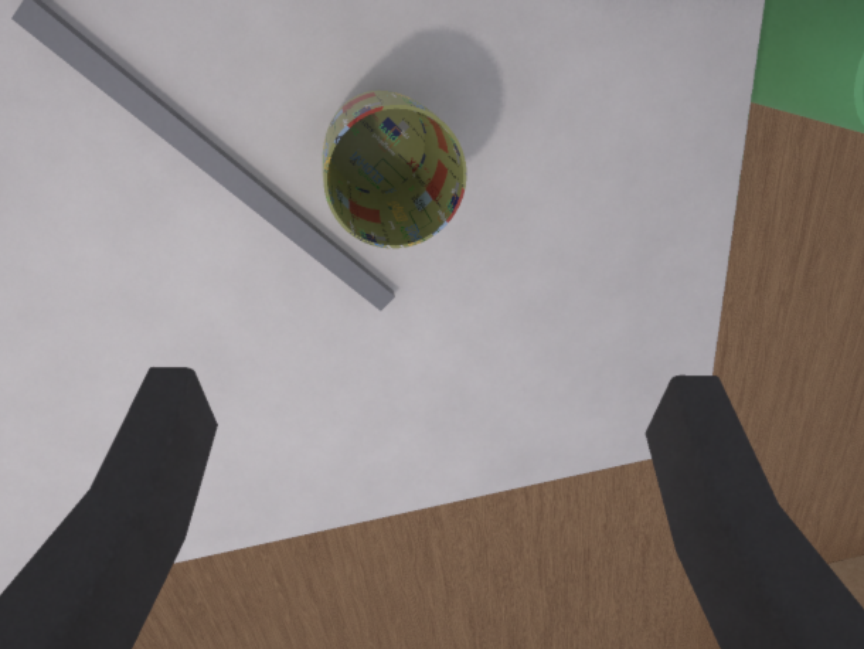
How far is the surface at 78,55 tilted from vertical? about 90°
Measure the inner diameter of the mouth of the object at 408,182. about 6.4 cm
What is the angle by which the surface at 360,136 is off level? about 0°
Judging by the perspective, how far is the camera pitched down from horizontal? about 59°
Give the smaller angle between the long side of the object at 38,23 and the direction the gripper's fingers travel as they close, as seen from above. about 45°
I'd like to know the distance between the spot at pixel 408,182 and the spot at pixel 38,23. about 19.6 cm
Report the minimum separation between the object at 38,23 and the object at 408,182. about 3.0 cm
